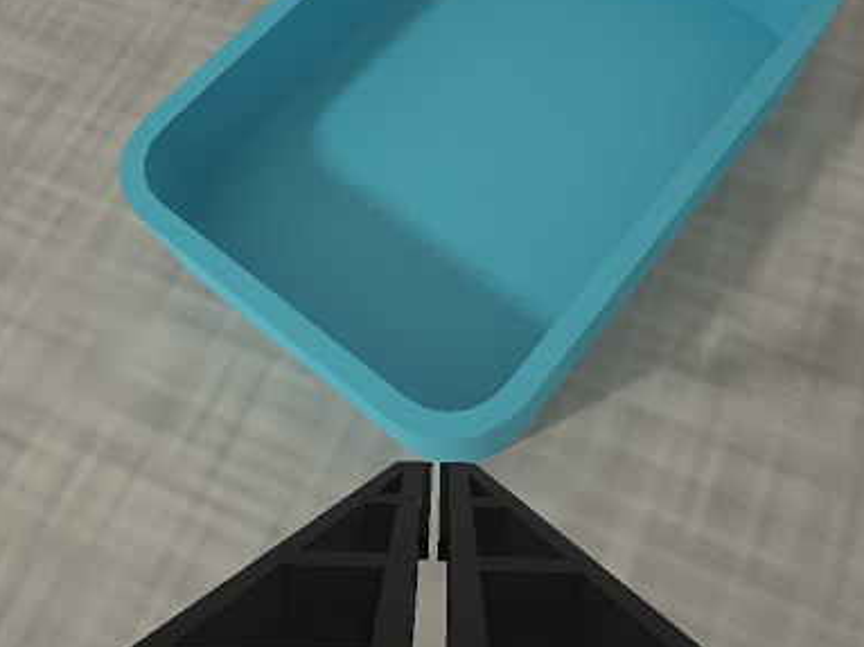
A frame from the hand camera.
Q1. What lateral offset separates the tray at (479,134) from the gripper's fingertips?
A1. right by 1.1 cm

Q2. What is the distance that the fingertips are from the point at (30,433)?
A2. about 11.2 cm

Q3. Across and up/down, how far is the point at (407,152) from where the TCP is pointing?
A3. left by 0.9 cm / up by 6.0 cm

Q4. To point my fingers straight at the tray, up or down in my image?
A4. up

